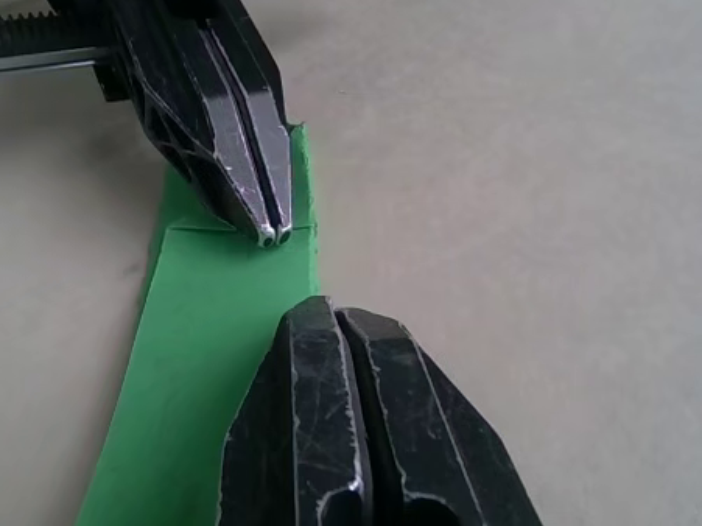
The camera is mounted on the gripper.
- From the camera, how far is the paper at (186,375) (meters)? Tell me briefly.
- Looks like 0.104 m.
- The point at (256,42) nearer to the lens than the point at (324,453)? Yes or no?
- no
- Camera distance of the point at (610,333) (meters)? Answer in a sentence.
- Its depth is about 0.109 m.
